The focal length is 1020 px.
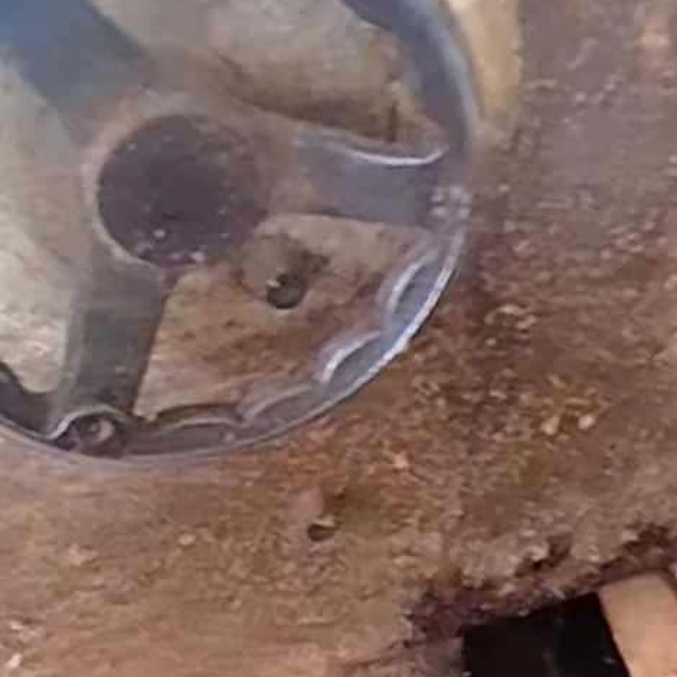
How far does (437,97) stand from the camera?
27.2 cm

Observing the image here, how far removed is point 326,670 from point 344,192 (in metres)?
0.286

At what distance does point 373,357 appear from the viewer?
1.037 feet

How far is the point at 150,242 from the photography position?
294 millimetres

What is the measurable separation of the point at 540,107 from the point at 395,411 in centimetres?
12.8

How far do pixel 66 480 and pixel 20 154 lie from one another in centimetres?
12.8

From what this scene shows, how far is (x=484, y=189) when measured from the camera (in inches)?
14.08

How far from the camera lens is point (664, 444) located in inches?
18.46

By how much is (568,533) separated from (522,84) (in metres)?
0.233

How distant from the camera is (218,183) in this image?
0.944 feet

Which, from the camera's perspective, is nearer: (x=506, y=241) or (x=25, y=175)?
(x=25, y=175)

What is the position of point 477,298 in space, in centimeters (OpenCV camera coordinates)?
(5.2, -1.4, 38.7)

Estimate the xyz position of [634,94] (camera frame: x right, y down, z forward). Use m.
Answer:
(0.100, -0.082, 0.356)

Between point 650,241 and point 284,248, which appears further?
point 650,241

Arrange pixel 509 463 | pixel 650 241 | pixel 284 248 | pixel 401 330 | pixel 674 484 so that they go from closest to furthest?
pixel 401 330, pixel 284 248, pixel 650 241, pixel 509 463, pixel 674 484

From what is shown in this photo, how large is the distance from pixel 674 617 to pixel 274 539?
245 mm

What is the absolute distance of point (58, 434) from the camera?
0.293 m

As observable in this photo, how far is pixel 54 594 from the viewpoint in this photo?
1.336 feet

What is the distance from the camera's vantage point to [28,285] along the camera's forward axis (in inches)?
13.13

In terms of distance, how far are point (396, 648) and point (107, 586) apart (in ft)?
0.520

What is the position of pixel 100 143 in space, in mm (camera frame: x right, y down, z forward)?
(-61, -50, 271)

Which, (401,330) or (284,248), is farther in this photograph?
(284,248)

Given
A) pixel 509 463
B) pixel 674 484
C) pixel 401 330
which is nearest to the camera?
pixel 401 330
